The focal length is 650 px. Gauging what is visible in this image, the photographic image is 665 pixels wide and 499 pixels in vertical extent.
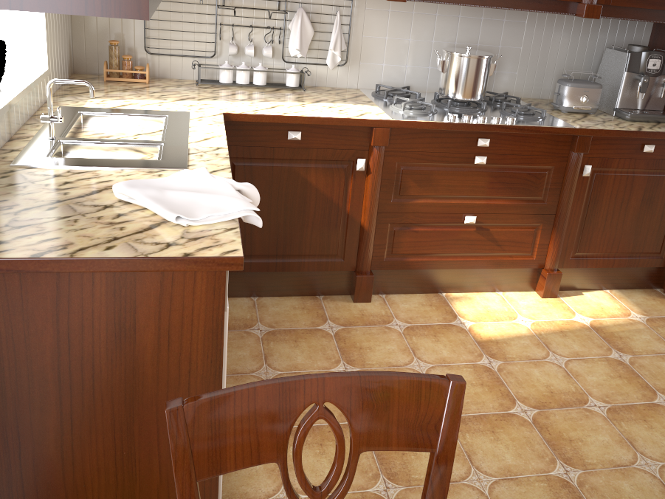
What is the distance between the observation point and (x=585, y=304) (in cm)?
301

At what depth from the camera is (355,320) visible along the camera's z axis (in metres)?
2.71

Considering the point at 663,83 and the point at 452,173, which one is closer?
the point at 452,173

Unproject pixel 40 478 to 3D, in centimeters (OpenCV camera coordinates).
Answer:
(-62, 48, 145)

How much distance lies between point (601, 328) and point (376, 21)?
5.57 ft

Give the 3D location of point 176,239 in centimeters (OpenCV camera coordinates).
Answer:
(-32, -2, 136)

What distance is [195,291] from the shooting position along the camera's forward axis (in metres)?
1.33

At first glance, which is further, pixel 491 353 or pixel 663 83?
pixel 663 83

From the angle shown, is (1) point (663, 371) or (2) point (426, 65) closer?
(1) point (663, 371)

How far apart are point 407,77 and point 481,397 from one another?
1563 millimetres

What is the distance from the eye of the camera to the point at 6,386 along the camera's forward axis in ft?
4.40

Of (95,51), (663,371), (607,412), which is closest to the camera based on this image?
(607,412)

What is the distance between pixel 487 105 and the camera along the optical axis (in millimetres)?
2950

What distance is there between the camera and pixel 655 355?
105 inches

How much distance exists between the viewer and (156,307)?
1330 millimetres

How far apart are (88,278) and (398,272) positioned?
1797 millimetres

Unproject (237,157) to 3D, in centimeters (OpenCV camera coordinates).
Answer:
(-37, -36, 252)

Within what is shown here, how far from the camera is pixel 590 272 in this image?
3104 mm

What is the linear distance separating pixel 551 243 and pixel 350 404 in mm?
2399

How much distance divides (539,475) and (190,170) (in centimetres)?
135

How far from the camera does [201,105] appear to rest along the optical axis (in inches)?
96.7

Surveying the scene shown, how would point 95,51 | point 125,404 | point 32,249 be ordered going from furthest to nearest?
point 95,51 > point 125,404 > point 32,249

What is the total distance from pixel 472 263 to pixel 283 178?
0.96 metres
